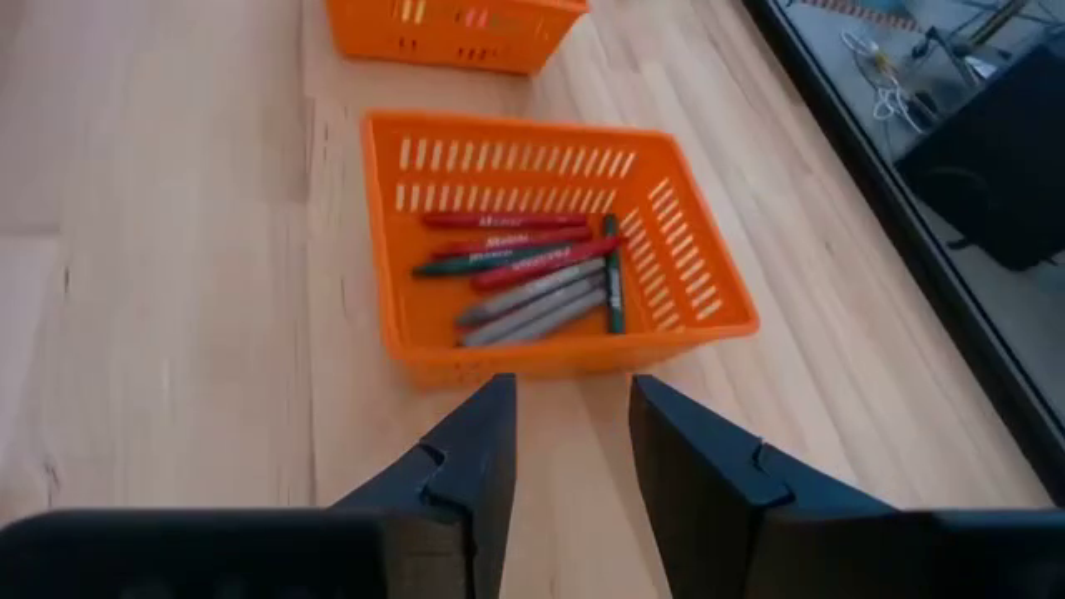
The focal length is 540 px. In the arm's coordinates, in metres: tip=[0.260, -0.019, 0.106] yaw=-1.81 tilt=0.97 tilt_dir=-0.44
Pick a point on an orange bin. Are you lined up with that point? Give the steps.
Orange bin: pixel (450, 163)
Where the gripper would land if it went straight down: (469, 520)
Error right in the image ~ -0.026 m
Error up in the image ~ 0.145 m
Image right, in the arm's axes = (cos(yaw), sin(yaw)) = (cos(-1.81), sin(-1.81)) = (-0.237, -0.972)
Image up, in the arm's axes = (-sin(yaw), cos(yaw)) = (0.972, -0.237)
Move = error right * image right + error up * image up = -0.026 * (-0.237, -0.972) + 0.145 * (0.972, -0.237) = (0.147, -0.009) m
Target = tip + move = (0.260, -0.019) + (0.147, -0.009) = (0.407, -0.028) m
Distance to move = sqrt(0.147**2 + (-0.009)**2) = 0.147 m
Lined up (within 0.02 m)? 0.147 >= 0.02, so no
